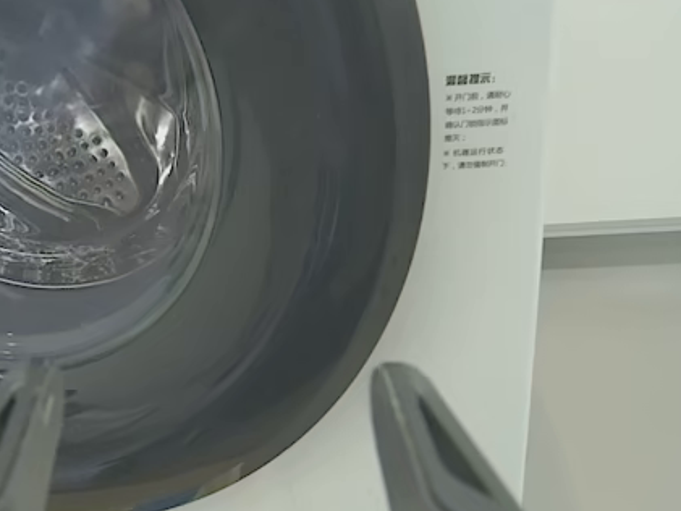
1. Estimate the distance that separates pixel (390,41) and pixel (185,489). (Unit: cm) Leave out the unit.
25.5
2. checking depth order, pixel (105,36) or pixel (143,456) nearer the camera?
pixel (105,36)
3. Work out how far pixel (390,41) is from the camera's viewpoint. (Unit: cm) Leave out the unit.
32.2
4. Depth-wise, which is further back, pixel (185,489) or pixel (110,52)?
pixel (185,489)
5. Give me the range from the camera to pixel (42,4). (Unit: cm) Leave out the unit.
35.8
6. So how far away from us is pixel (617,36) in this picture in cm? Leave out the unit.
94.4
